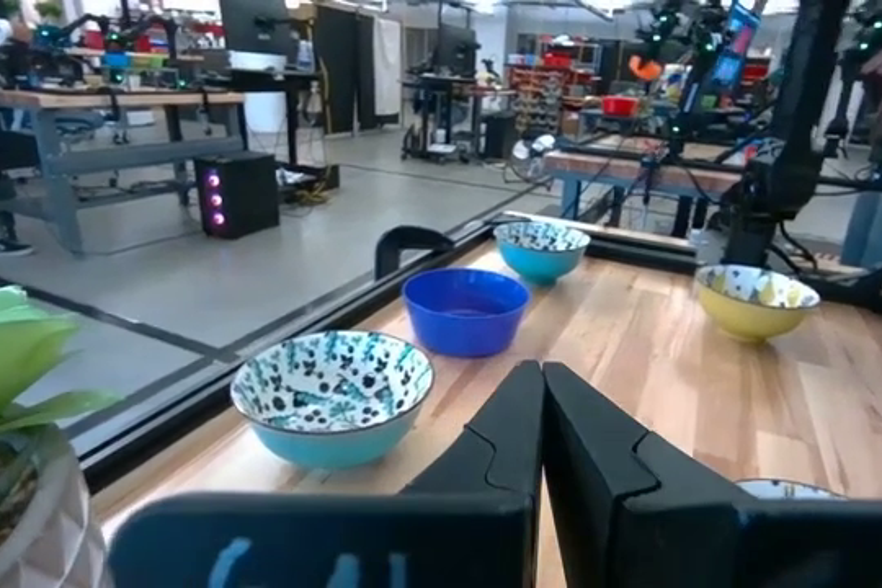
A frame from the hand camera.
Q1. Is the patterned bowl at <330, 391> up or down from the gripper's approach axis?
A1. It's down in the gripper's frame.

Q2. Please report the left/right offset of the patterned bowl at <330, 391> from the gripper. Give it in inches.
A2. About 5.1 inches to the left.

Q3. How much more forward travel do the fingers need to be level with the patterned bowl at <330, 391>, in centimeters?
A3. Approximately 23.3 centimeters.

